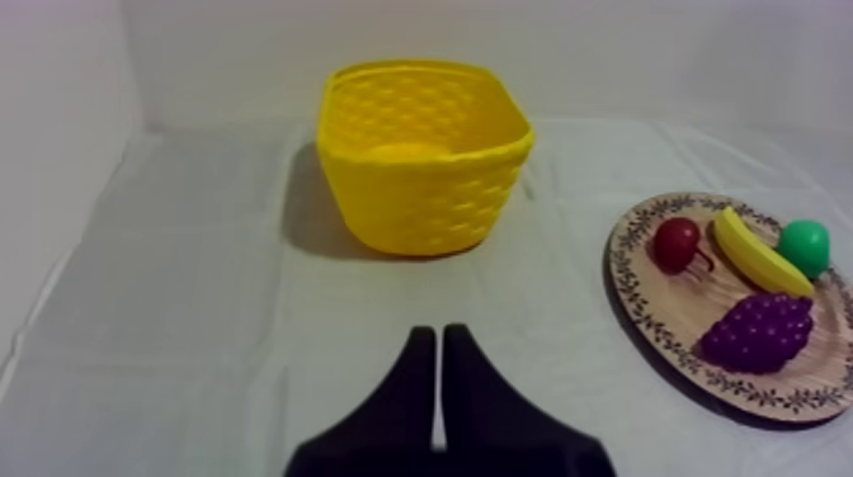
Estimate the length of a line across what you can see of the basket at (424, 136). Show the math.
Real size ≈ 17.0 cm
Opposite edges: (321, 153), (522, 162)
Size in pixels = √((522 - 321)² + (162 - 153)²) = 201 px
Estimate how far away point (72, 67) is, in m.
0.447
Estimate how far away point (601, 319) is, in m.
0.408
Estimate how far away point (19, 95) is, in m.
0.352
